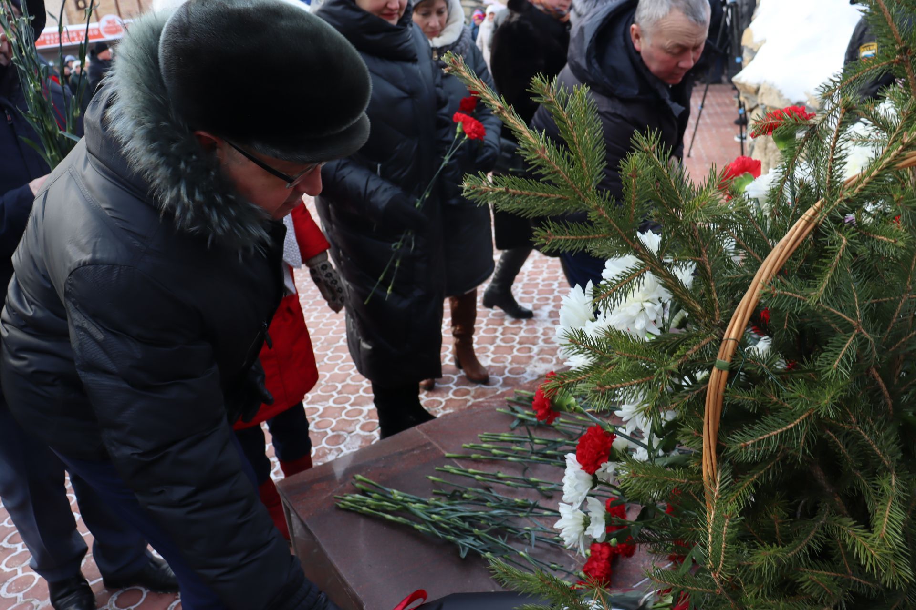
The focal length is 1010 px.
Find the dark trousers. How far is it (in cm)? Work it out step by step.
Location: (281, 438)
Edge pixels: (248, 460), (308, 420)
Apparent size = sqrt((308 - 248)^2 + (460 - 420)^2) = 72 px
Real size ≈ 22.5 cm
Distance from the camera = focal length * real size / apparent size = 1010 * 22.5 / 72 = 315.6 cm
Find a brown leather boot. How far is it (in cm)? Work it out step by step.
Location: (466, 337)
Edge pixels: (461, 295), (474, 382)
Apparent size = sqrt((474 - 461)^2 + (382 - 295)^2) = 88 px
Real size ≈ 36.5 cm
Distance from the camera = focal length * real size / apparent size = 1010 * 36.5 / 88 = 418.9 cm
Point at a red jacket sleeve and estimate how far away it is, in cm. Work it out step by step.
Location: (308, 234)
Edge pixels: (297, 206), (316, 255)
Apparent size = sqrt((316 - 297)^2 + (255 - 206)^2) = 53 px
Real size ≈ 16.5 cm
Distance from the camera = focal length * real size / apparent size = 1010 * 16.5 / 53 = 314.4 cm
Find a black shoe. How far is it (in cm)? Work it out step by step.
Location: (147, 578)
Edge pixels: (102, 582), (174, 575)
Apparent size = sqrt((174 - 102)^2 + (582 - 575)^2) = 72 px
Real size ≈ 23.0 cm
Distance from the camera = focal length * real size / apparent size = 1010 * 23.0 / 72 = 322.6 cm
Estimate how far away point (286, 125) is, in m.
2.011
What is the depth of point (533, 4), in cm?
416.9
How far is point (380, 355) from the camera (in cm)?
349.1
